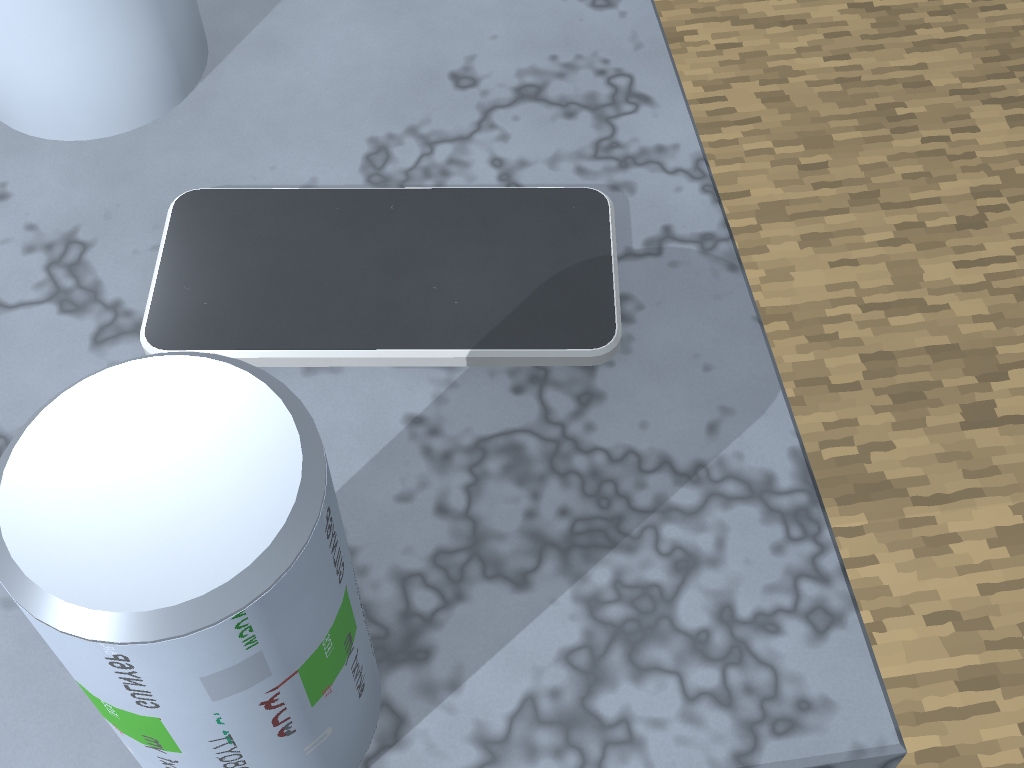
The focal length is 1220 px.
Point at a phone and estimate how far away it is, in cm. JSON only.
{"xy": [388, 277], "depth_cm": 41.5}
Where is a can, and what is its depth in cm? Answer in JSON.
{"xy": [192, 565], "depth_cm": 22.4}
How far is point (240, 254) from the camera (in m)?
0.421
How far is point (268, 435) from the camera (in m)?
0.241
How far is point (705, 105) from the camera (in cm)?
175.2
